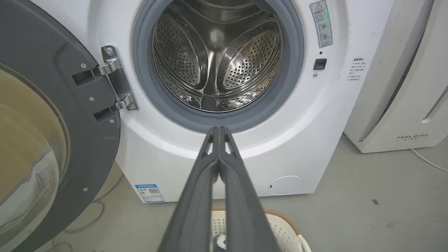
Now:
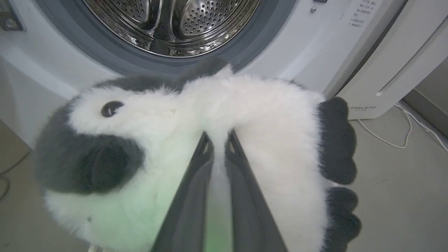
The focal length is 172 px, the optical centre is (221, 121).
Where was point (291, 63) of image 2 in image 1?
[307, 110]
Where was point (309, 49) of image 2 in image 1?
[320, 100]
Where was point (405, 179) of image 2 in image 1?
out of view
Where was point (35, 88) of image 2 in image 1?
[139, 140]
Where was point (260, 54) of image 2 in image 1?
[280, 108]
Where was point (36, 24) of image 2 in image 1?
[144, 105]
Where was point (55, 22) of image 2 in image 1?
[154, 103]
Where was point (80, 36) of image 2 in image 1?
[166, 110]
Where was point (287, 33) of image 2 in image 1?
[299, 91]
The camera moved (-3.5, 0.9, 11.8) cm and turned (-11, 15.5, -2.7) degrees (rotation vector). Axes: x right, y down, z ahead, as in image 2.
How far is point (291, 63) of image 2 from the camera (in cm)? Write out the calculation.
In image 1: (307, 110)
Lens distortion: small
With the camera's turn undone = (307, 110) rotated by (11, -15.5, 2.7) degrees = (257, 81)
Disparity in x = 257 - 291 = -34 px
Pixels from centre = 257 - 221 = 36 px
Depth = (focal length * move right - pixels from centre * move ahead) / disparity = (172 * (-3.5) - 36 * 11.8) / (-34) = (-602 - 424.8) / (-34) = -1026.8 / (-34) = 30.2 cm
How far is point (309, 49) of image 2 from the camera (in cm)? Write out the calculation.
In image 1: (320, 100)
Lens distortion: small
With the camera's turn undone = (320, 100) rotated by (11, -15.5, 2.7) degrees = (269, 73)
Disparity in x = 269 - 309 = -40 px
Pixels from centre = 269 - 221 = 48 px
Depth = (focal length * move right - pixels from centre * move ahead) / disparity = (172 * (-3.5) - 48 * 11.8) / (-40) = (-602 - 566.4) / (-40) = -1168.4 / (-40) = 29.2 cm
